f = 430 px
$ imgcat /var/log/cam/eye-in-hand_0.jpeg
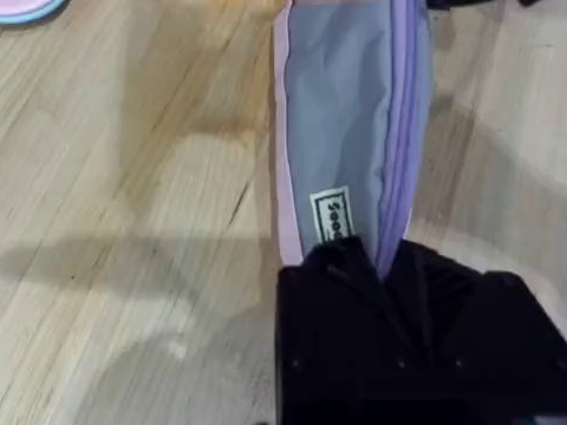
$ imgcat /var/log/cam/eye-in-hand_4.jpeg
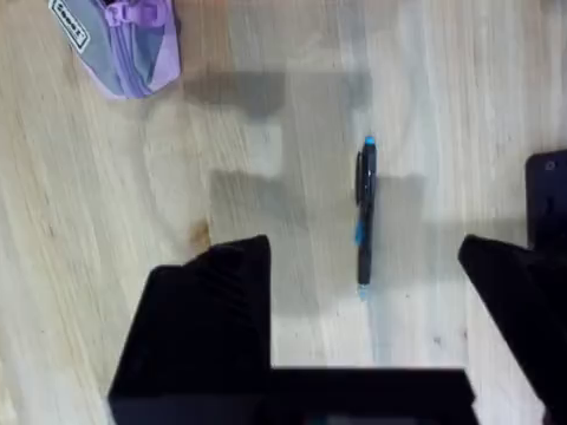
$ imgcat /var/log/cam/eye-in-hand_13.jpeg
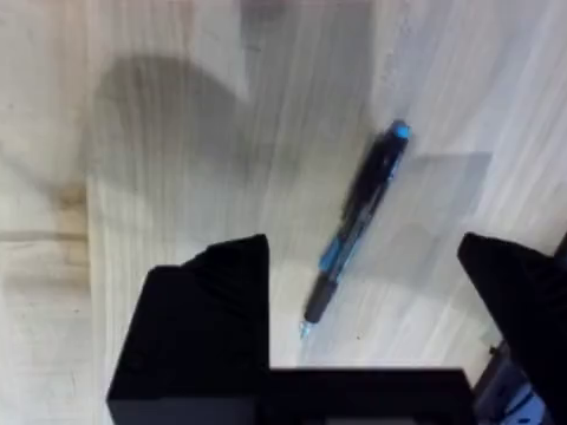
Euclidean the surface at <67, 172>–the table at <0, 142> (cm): 3
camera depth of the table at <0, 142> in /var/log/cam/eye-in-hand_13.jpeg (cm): 20
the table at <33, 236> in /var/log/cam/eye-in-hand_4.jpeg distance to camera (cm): 39
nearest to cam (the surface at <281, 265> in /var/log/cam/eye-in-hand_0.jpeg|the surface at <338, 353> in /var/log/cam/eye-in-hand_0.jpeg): surface at <338, 353> in /var/log/cam/eye-in-hand_0.jpeg
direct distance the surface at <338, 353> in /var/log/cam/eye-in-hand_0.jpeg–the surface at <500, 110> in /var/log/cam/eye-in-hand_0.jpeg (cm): 29
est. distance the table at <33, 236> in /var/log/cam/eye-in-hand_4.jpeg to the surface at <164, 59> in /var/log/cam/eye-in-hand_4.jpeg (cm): 21
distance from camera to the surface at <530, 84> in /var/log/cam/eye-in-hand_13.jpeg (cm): 23
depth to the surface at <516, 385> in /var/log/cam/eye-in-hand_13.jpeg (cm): 34
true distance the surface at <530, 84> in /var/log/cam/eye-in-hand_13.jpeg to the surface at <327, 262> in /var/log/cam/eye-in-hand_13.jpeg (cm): 14
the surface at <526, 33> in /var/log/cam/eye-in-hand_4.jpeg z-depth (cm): 37
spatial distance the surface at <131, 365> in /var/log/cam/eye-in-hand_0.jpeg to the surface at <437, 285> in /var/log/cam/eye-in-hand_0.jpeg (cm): 17
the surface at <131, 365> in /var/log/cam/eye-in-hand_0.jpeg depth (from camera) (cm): 23
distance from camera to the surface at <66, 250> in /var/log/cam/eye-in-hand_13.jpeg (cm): 23
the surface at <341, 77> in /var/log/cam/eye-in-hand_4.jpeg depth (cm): 37
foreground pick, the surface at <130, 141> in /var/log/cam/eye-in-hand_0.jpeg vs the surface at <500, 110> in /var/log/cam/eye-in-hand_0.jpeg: surface at <130, 141> in /var/log/cam/eye-in-hand_0.jpeg
